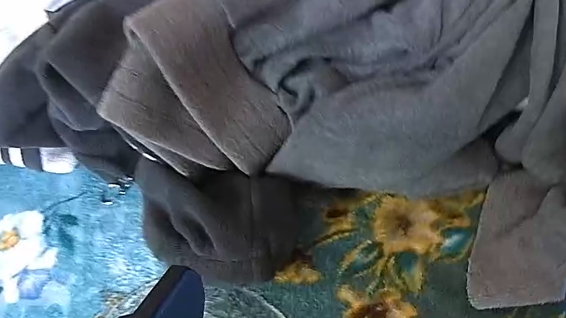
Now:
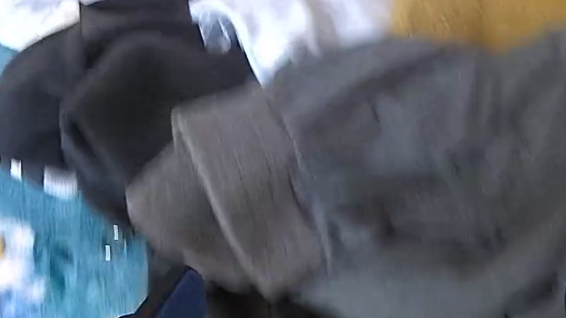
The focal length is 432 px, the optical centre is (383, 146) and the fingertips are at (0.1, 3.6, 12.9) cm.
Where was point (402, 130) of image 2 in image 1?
out of view
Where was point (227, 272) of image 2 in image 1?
[197, 148]
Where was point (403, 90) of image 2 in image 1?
out of view
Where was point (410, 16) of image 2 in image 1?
out of view
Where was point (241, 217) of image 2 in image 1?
[194, 86]
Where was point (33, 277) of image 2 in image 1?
[45, 249]
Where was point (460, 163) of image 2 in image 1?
[388, 3]
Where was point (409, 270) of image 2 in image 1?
[363, 105]
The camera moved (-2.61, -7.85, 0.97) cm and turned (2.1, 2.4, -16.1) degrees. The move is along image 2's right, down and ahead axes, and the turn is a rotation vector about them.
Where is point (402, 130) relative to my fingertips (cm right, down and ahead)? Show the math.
Same point in image 1: out of view, so can't triangulate
Estimated depth ≈ 21.2 cm
Right of the camera = (x - centre x) * depth / focal length = (402 - 383) * 21.2 / 432 = 0.9 cm
Down from the camera = (y - centre y) * depth / focal length = (130 - 146) * 21.2 / 432 = -0.8 cm
From the fingertips = (right, down, depth) - fingertips = (0.9, -0.8, 21.2) - (0.1, 3.6, 12.9) = (0.8, -4.4, 8.3) cm
If I closed now, would that point be between the fingertips? no
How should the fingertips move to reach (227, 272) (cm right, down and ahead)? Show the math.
Same point in image 1: (197, 148)
Lens distortion: too large to triangulate
Estimated depth ≈ 19.5 cm
Right of the camera ≈ -7.6 cm
Down from the camera ≈ 6.2 cm
From the fingertips = (right, down, depth) - fingertips = (-7.6, 6.2, 19.5) - (0.1, 3.6, 12.9) = (-7.7, 2.6, 6.6) cm
If I closed now, would that point be between the fingertips? no
